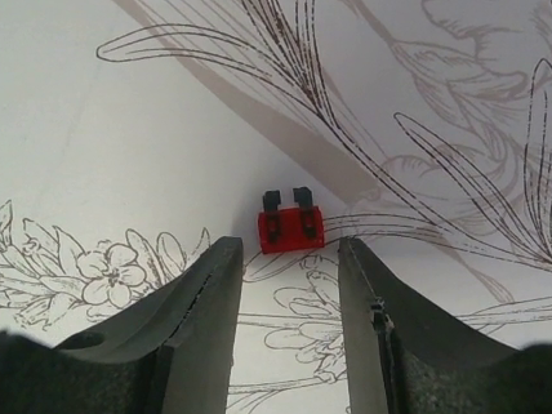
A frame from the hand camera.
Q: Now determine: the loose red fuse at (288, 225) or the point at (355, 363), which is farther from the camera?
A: the loose red fuse at (288, 225)
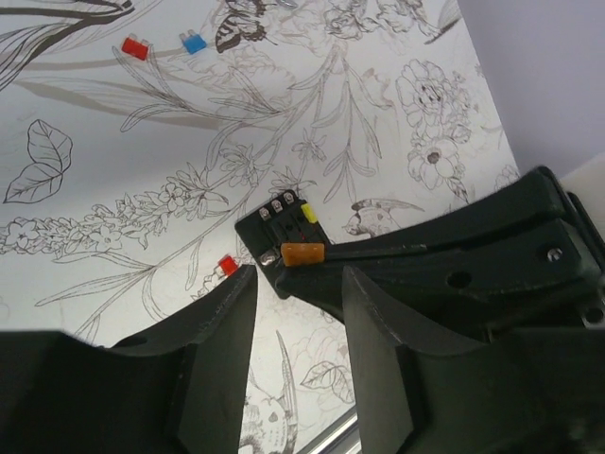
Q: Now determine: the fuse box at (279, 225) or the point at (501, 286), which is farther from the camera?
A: the fuse box at (279, 225)
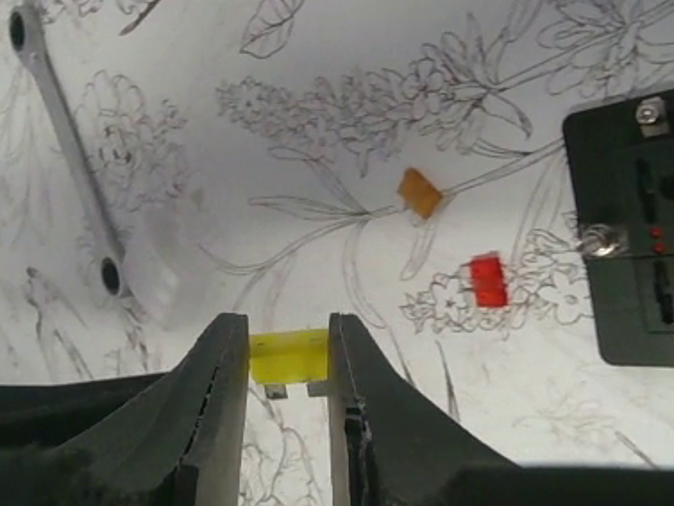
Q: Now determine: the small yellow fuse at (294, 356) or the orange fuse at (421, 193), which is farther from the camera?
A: the orange fuse
